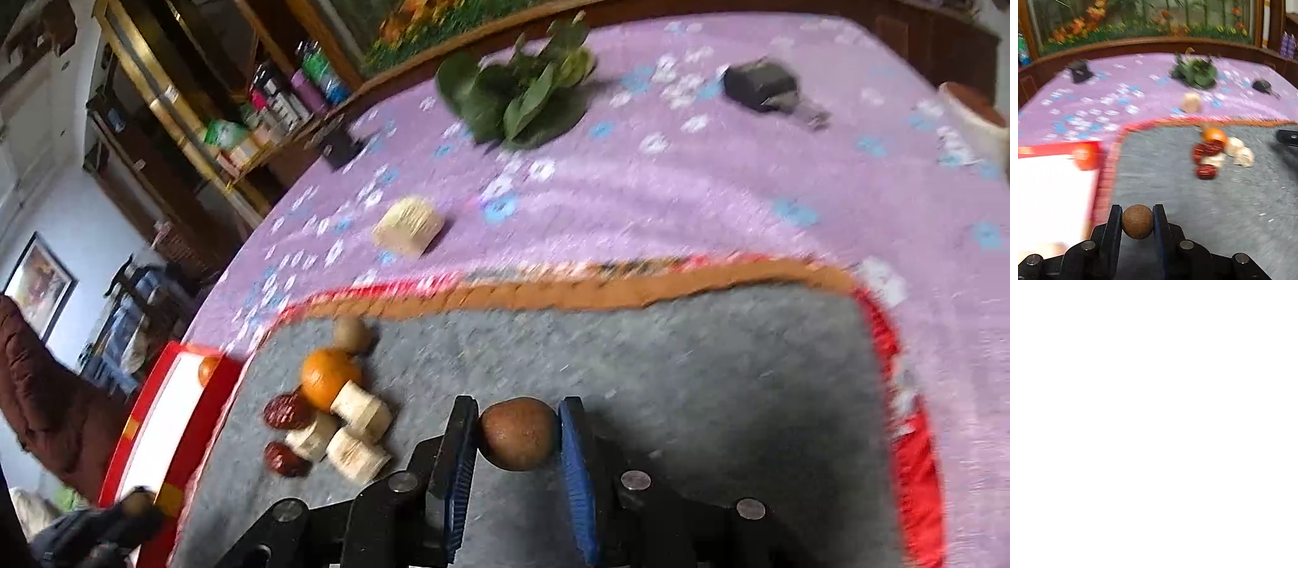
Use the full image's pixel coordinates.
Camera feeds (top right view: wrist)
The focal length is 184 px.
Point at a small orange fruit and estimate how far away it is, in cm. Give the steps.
Location: (1085, 158)
Edge pixels: (1072, 156), (1100, 156)
Apparent size = 1100 − 1072 = 28 px
Physical size ≈ 3.7 cm
Distance = focal length × physical size / apparent size = 184 × 3.7 / 28 = 24.3 cm
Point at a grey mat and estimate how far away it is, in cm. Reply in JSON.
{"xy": [1250, 205], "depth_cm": 17.9}
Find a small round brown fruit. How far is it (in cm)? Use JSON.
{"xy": [1137, 221], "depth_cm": 10.6}
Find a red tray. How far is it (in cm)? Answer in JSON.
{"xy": [1026, 149], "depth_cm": 25.8}
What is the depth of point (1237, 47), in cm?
105.1
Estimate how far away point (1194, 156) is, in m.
0.23
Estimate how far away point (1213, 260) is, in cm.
6.5
